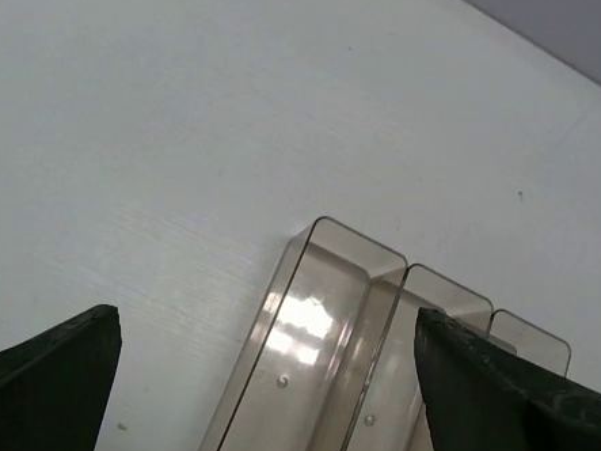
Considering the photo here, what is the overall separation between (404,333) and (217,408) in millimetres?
167

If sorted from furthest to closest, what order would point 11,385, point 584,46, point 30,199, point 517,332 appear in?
point 584,46
point 517,332
point 30,199
point 11,385

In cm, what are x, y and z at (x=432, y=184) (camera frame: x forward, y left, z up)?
(49.0, -11.9, 3.7)

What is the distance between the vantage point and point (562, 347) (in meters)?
0.42

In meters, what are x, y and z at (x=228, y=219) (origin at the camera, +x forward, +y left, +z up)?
(0.421, 0.057, 0.004)

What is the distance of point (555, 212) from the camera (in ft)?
1.73

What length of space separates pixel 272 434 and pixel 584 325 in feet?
1.05

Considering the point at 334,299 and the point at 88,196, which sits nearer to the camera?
the point at 88,196

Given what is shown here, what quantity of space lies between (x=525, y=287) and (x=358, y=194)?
0.18m

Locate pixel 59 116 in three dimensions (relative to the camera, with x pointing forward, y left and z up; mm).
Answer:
(398, 182, 82)

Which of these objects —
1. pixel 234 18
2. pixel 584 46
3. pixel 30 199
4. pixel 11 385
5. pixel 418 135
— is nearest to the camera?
pixel 11 385

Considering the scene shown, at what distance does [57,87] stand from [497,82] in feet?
1.33

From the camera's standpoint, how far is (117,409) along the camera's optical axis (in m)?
0.36

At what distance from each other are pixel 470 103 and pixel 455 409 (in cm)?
46.1

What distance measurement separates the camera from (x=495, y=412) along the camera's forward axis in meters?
0.09

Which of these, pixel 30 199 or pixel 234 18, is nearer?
pixel 30 199

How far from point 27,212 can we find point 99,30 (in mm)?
158

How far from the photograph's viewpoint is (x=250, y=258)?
419 millimetres

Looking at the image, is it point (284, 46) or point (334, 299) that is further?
point (284, 46)

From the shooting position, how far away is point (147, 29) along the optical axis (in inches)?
17.27

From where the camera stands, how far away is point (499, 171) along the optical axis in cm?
51.8

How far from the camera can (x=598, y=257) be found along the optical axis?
0.53 meters

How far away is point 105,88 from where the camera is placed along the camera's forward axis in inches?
16.33
